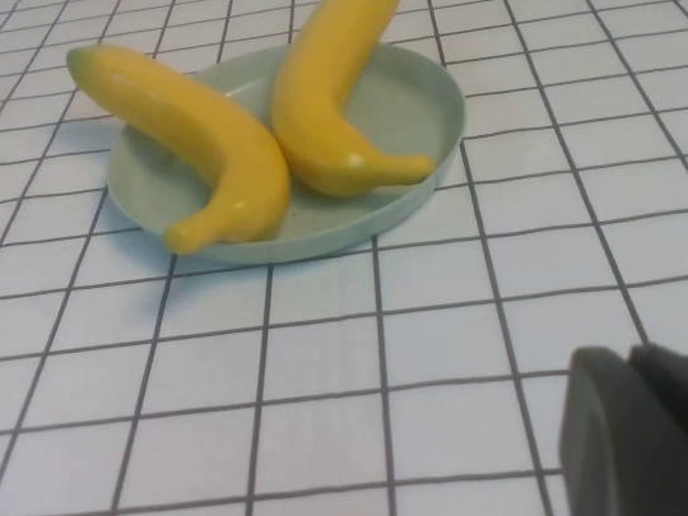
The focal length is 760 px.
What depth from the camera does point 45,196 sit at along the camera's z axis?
0.417 m

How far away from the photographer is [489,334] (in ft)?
0.998

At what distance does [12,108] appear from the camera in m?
0.499

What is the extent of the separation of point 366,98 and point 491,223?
126 millimetres

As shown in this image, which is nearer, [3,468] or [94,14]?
[3,468]

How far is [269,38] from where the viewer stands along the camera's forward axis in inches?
20.76

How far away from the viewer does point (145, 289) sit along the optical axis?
34.8cm

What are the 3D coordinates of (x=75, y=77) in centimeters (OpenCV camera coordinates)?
(-14.6, -9.9, 41.7)

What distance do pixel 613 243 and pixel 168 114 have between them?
8.68 inches

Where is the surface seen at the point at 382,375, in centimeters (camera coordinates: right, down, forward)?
(1.5, 4.5, 29.5)

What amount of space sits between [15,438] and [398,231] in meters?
0.183

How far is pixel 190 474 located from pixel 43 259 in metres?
0.158

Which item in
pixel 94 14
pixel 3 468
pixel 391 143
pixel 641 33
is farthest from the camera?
pixel 94 14

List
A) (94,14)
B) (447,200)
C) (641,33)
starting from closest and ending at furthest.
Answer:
(447,200)
(641,33)
(94,14)

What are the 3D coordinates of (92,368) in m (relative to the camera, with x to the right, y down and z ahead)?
(-0.104, 0.046, 0.316)

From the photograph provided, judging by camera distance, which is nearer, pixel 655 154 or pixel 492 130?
pixel 655 154

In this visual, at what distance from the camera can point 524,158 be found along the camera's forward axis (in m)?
0.386

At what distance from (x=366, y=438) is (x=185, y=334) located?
9.6cm

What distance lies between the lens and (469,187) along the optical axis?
1.226 feet

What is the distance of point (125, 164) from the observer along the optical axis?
1.307 ft

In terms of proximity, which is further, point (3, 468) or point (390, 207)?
point (390, 207)

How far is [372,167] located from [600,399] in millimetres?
259

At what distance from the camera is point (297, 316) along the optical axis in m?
0.324
